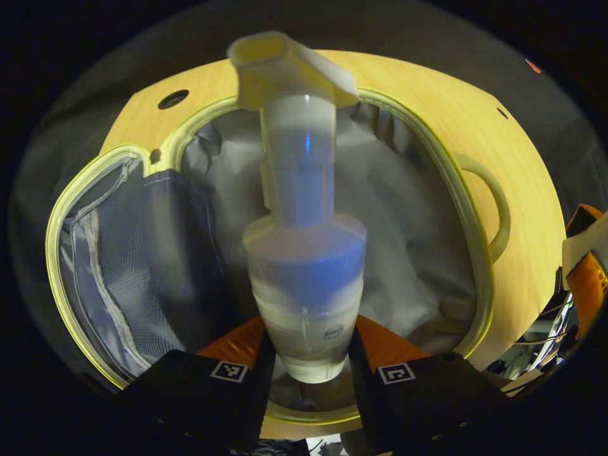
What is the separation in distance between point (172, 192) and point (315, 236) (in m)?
0.106

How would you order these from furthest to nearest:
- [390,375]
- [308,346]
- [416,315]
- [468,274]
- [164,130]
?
[164,130] → [416,315] → [468,274] → [308,346] → [390,375]

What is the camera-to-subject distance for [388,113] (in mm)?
144

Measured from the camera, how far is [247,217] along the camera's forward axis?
178 millimetres

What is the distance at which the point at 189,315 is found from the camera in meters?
0.102

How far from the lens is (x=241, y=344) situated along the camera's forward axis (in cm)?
9.2

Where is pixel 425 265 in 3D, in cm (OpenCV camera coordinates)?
(11.4, 3.9, 16.4)

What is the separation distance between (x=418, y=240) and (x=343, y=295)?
0.416 ft

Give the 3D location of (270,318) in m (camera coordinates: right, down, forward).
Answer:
(-0.017, 0.050, 0.090)

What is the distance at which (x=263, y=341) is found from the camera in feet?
0.327

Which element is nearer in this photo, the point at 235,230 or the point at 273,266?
the point at 273,266

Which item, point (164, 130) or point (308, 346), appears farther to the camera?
point (164, 130)

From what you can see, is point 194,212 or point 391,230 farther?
point 391,230

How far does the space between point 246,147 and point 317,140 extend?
146 mm

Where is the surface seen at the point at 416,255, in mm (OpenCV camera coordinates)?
(106, 29, 170)

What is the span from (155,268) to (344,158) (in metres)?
0.195

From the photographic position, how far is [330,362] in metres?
0.106

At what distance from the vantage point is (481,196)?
0.234 m

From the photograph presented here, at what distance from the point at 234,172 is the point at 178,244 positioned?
4.17 inches

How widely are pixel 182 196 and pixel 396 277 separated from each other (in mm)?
197

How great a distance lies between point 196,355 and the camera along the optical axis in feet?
0.227

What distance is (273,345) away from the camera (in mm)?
106

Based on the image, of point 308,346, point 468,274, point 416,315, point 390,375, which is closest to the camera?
point 390,375
